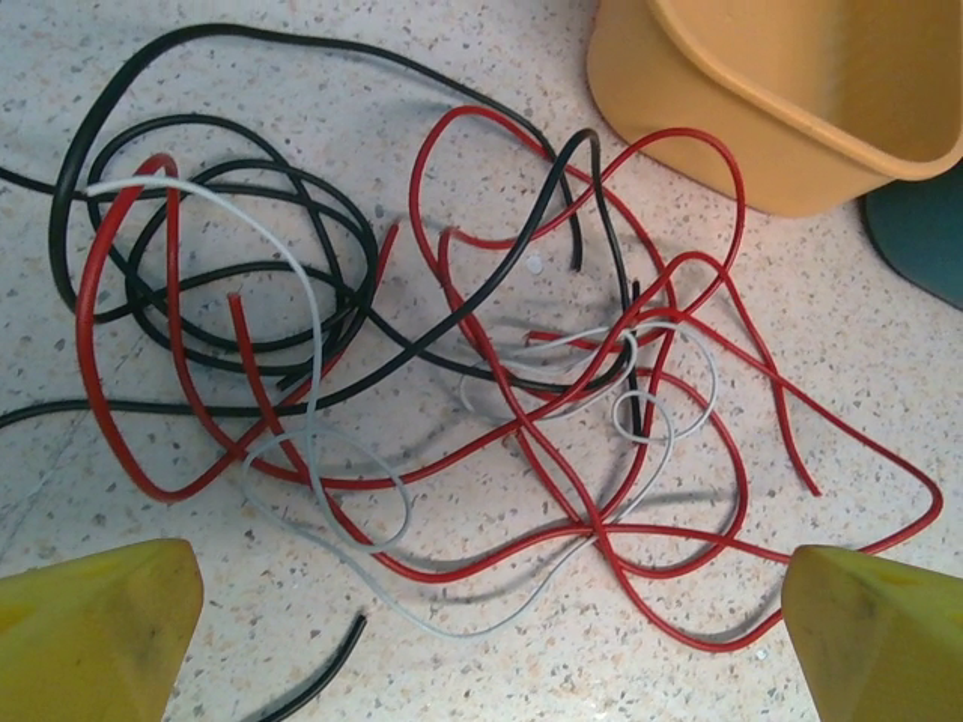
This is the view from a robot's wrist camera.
<question>From the fingertips, how far forward (along the gripper axis) is the orange bin near (834, 97)? I need it in cm.</question>
<answer>27.7</answer>
<question>According to the camera on the gripper, do we move up or down to point at the orange bin near (834, 97)?</question>
<answer>up</answer>
<question>Based on this wrist cam shot, is the orange bin near (834, 97) left of where the TCP is now? Return a boolean.</question>
<answer>False</answer>
